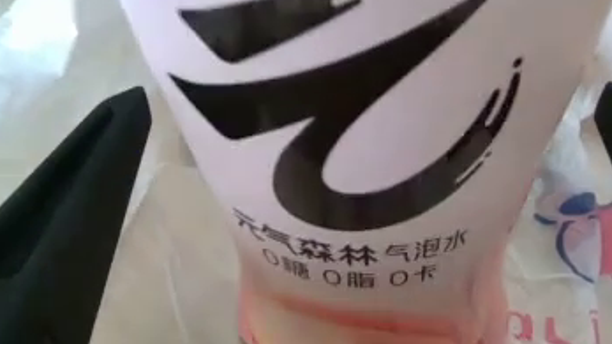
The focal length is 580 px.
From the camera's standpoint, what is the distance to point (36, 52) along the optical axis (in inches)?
6.76

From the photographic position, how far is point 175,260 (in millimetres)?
211

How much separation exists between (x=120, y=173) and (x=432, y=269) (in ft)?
0.189

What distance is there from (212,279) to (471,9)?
165 mm

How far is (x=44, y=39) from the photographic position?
0.174 metres

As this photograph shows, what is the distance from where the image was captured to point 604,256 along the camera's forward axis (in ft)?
0.569

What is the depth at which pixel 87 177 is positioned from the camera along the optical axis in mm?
94

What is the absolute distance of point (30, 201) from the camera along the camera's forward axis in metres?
0.089

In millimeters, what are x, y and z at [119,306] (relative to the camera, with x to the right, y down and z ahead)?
(-63, 45, 202)

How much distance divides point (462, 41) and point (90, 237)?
6.5 centimetres

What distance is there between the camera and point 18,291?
75 mm

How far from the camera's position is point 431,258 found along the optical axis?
92mm

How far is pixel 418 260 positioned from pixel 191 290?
0.429 ft

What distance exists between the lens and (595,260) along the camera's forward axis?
173 mm

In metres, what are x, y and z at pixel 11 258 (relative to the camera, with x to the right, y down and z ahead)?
(-0.041, 0.012, 0.083)

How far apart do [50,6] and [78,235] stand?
0.388 ft

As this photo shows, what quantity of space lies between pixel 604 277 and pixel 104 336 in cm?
15.8

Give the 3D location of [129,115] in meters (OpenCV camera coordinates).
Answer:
(-0.033, -0.011, 0.111)
